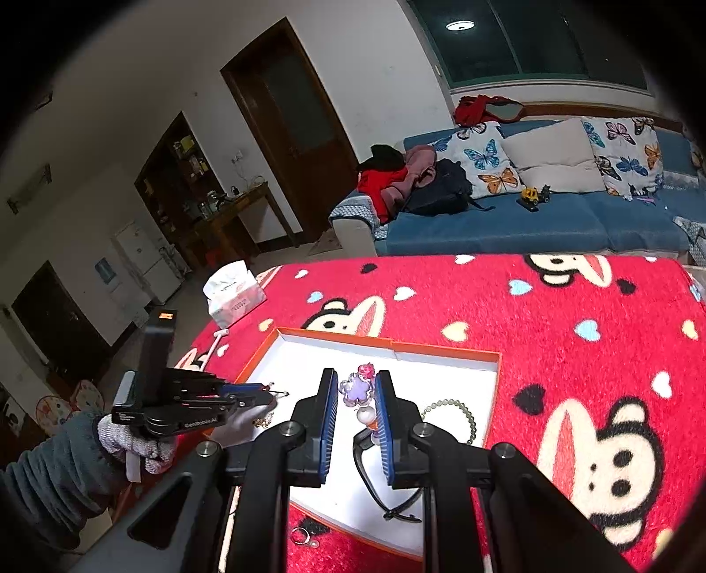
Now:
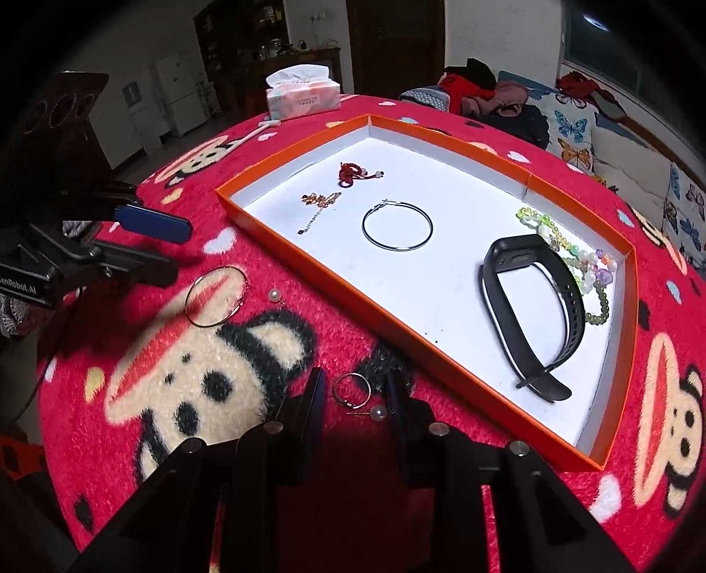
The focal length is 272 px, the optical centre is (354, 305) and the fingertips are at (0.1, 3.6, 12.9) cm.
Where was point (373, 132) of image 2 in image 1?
[285, 338]
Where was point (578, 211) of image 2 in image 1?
[442, 351]
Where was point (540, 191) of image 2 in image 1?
[405, 350]
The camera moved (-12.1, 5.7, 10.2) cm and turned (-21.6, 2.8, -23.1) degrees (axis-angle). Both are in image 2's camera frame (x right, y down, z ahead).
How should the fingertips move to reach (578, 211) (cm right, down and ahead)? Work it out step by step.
Same point in image 1: (442, 351)
Lens distortion: too large to triangulate
Depth ≈ 16.0 cm
Right of the camera ≈ 18.9 cm
Down from the camera ≈ -7.9 cm
Offset = (right, down, depth) - fingertips = (18.9, -7.9, 16.0) - (0.1, 3.6, 12.9) = (18.8, -11.5, 3.1) cm
Would closing now pinch that exact spot? no
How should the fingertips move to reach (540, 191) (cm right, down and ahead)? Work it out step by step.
Same point in image 1: (405, 350)
Lens distortion: too large to triangulate
Depth ≈ 17.8 cm
Right of the camera ≈ 16.0 cm
Down from the camera ≈ -9.7 cm
Offset = (right, down, depth) - fingertips = (16.0, -9.7, 17.8) - (0.1, 3.6, 12.9) = (15.9, -13.3, 4.9) cm
Would closing now pinch that exact spot? no
